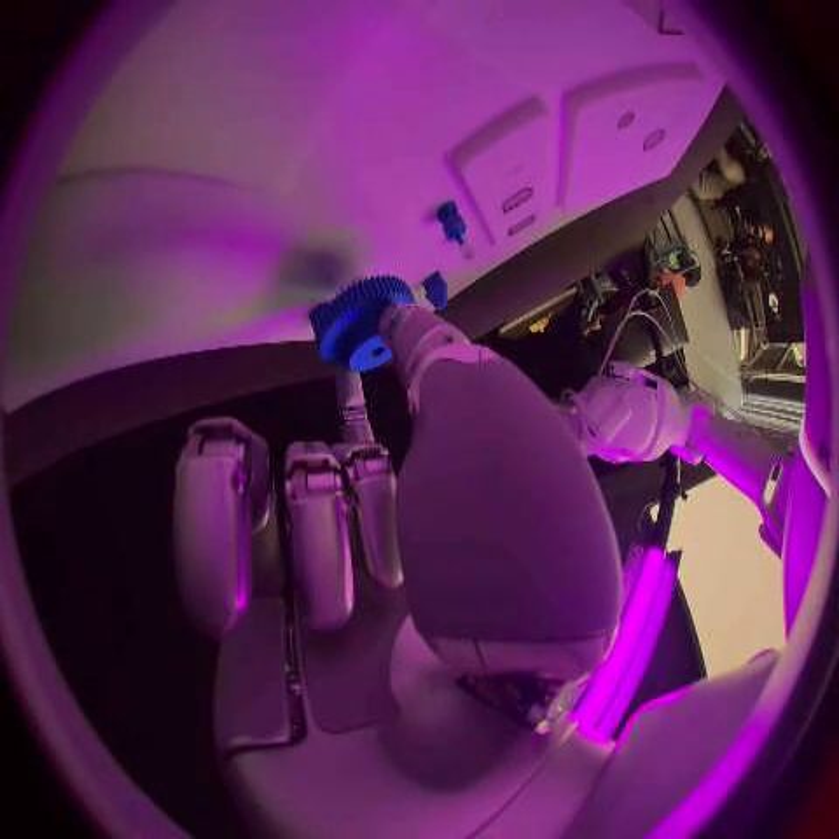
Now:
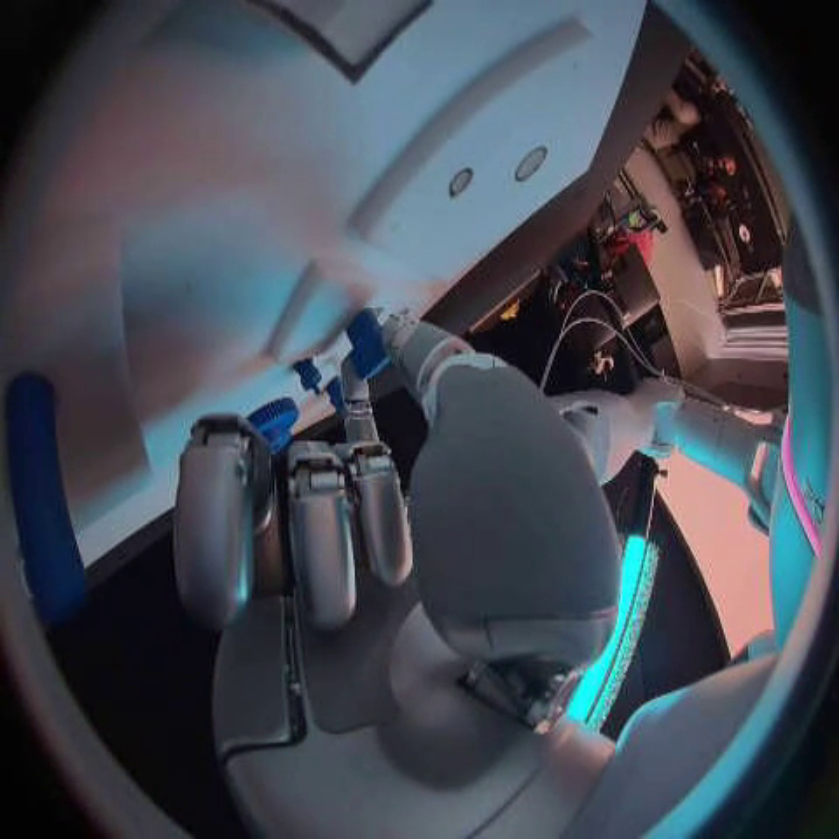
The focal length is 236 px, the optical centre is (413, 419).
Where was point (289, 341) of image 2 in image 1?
[484, 154]
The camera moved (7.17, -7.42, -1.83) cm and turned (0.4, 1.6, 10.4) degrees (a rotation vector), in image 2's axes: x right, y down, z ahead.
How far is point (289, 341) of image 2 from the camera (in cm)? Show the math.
Match in image 1: (484, 154)
Lens distortion: too large to triangulate
Estimated depth ≈ 10.1 cm
